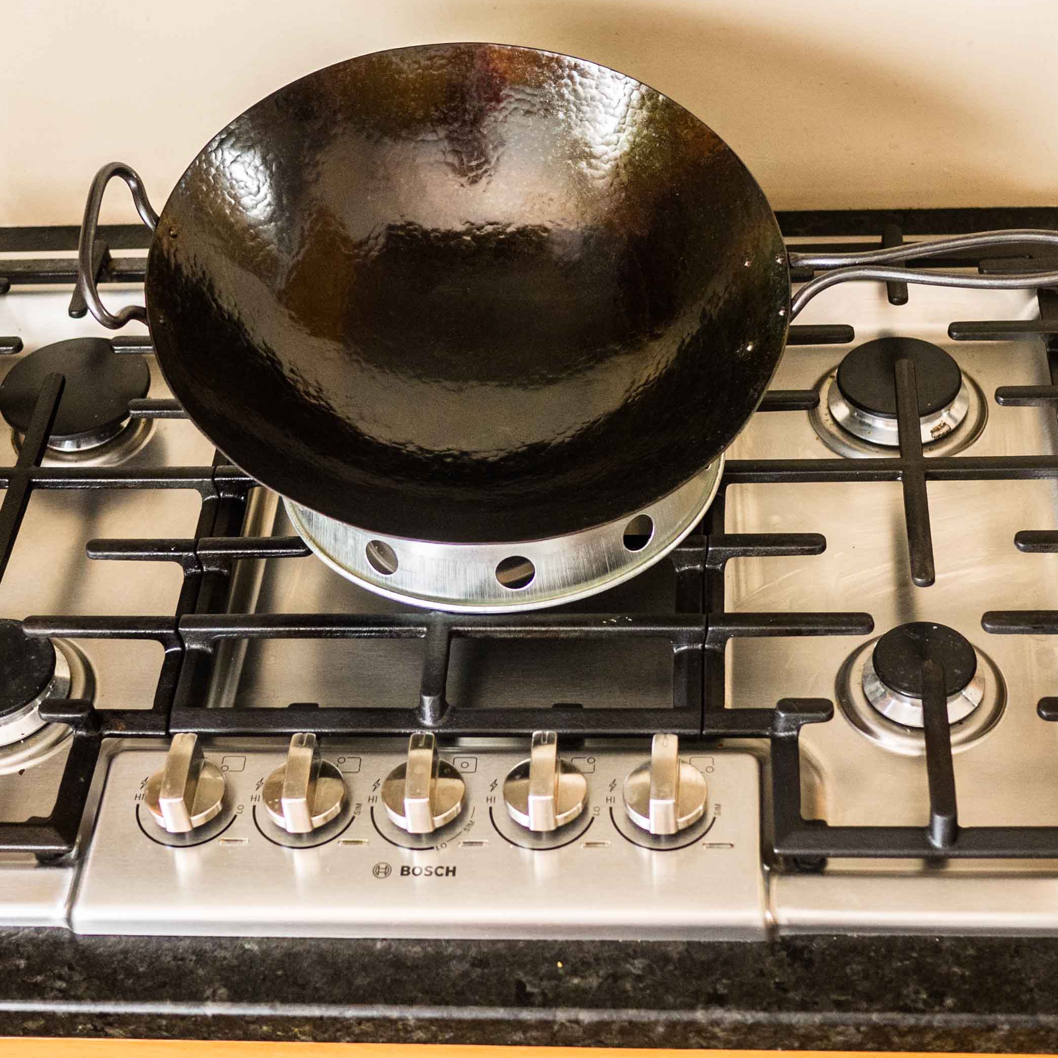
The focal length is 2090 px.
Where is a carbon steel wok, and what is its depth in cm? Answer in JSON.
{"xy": [490, 293], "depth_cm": 117.7}
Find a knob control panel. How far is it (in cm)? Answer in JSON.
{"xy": [442, 859], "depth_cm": 102.2}
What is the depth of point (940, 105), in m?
1.296
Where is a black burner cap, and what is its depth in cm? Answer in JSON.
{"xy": [880, 381], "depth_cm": 122.4}
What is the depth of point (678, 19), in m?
1.256
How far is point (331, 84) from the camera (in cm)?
117.4
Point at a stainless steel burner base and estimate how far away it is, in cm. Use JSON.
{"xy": [509, 559], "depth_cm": 109.1}
